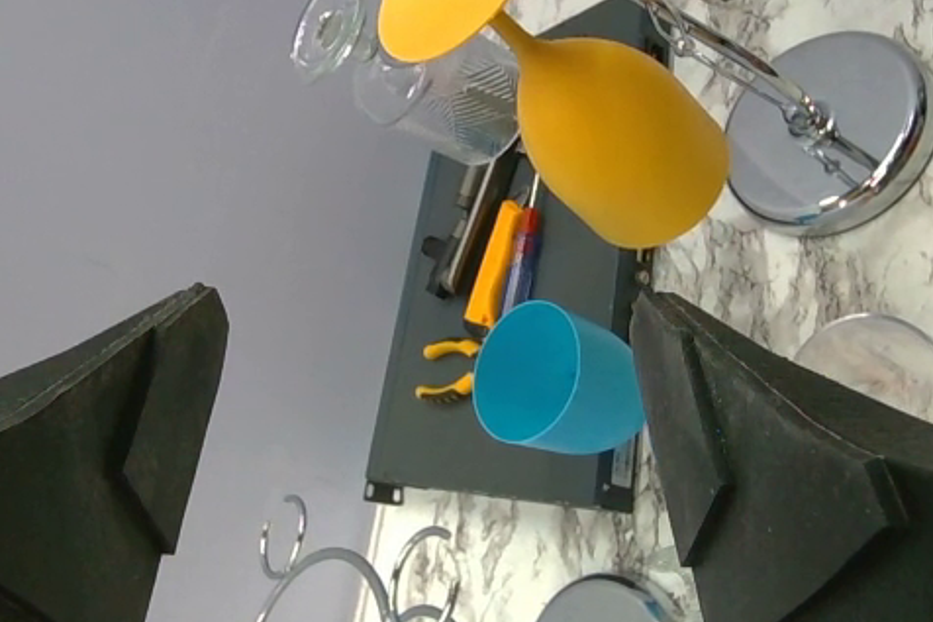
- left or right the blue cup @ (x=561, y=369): right
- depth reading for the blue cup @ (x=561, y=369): 49.2 cm
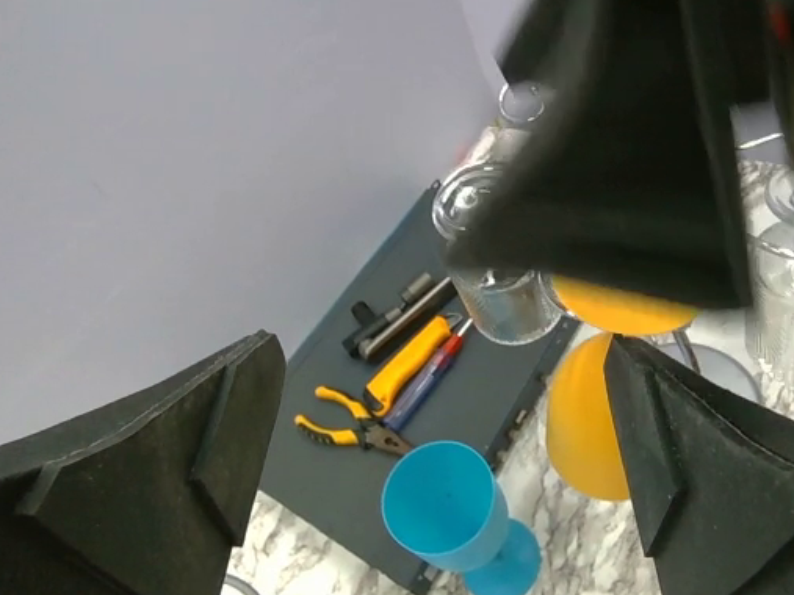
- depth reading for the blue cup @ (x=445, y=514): 49.9 cm
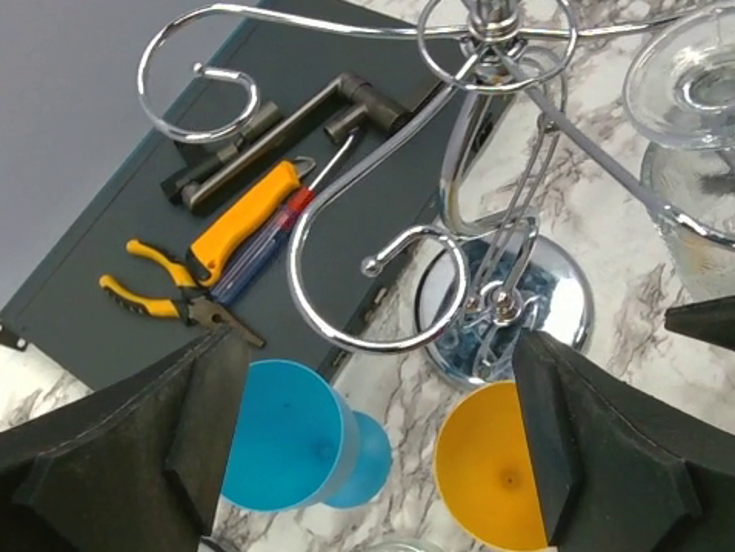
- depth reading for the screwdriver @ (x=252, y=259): 49.9 cm
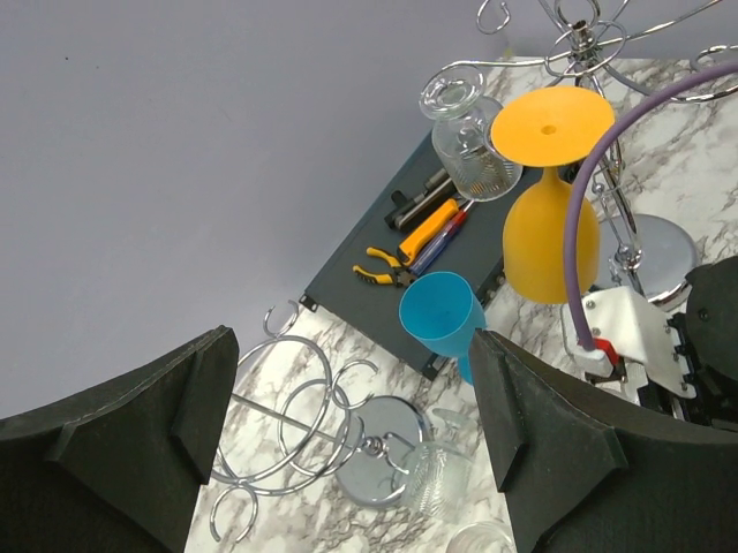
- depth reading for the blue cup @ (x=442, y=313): 54.6 cm
